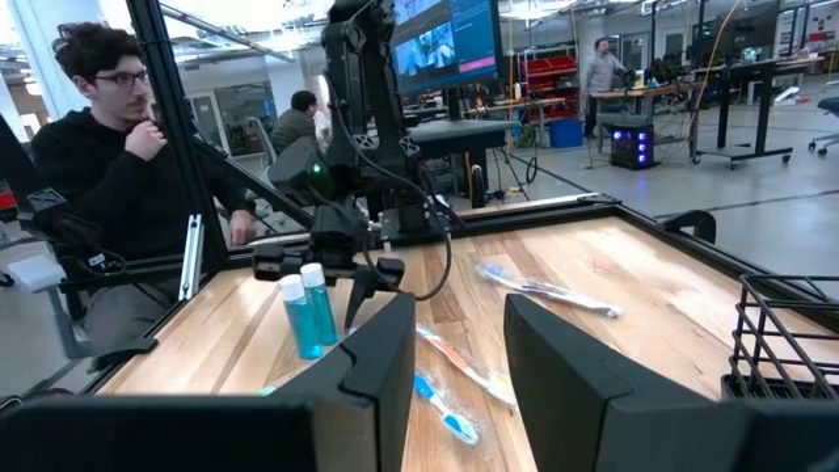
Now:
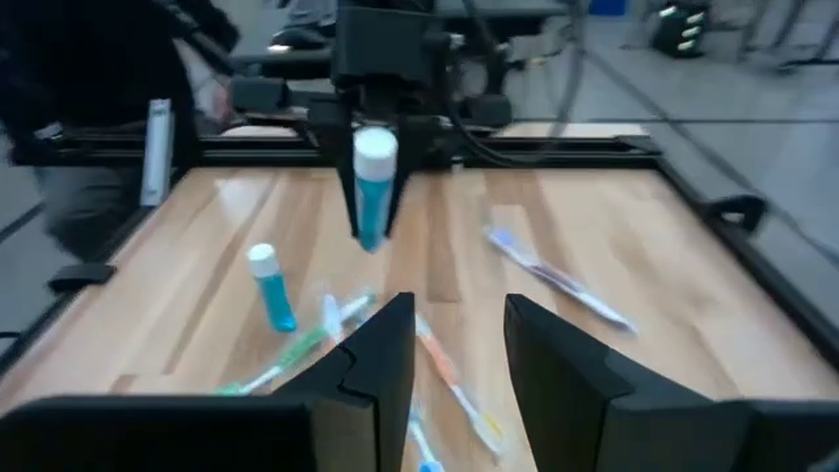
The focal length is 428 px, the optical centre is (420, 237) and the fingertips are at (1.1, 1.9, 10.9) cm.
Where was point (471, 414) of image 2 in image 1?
[483, 384]
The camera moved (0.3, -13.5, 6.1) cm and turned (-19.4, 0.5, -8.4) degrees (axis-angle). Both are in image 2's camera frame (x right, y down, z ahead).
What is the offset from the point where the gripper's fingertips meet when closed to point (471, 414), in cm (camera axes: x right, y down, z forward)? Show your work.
Match in image 1: (483, 384)
Lens distortion: small
Corrected for the turn = (483, 384) rotated by (19.4, -0.5, 8.4) degrees = (465, 241)
Parallax in y = 241 - 414 = -173 px
Pixels from centre = 241 - 237 = 4 px
Depth = (focal length · move down - pixels from centre · move ahead) / parallax = (428 · (-13.5) - 4 · 6.1) / (-173) = (-5778 - 24.4) / (-173) = -5802.4 / (-173) = 33.5 cm
Right of the camera = (x - centre x) · depth / focal length = (471 - 420) · 33.5 / 428 = 4.0 cm
Down from the camera = (y - centre y) · depth / focal length = (414 - 237) · 33.5 / 428 = 13.9 cm
Offset = (right, down, depth) - fingertips = (4.0, 13.9, 33.5) - (1.1, 1.9, 10.9) = (2.9, 12.0, 22.6) cm
Between the fingers? no
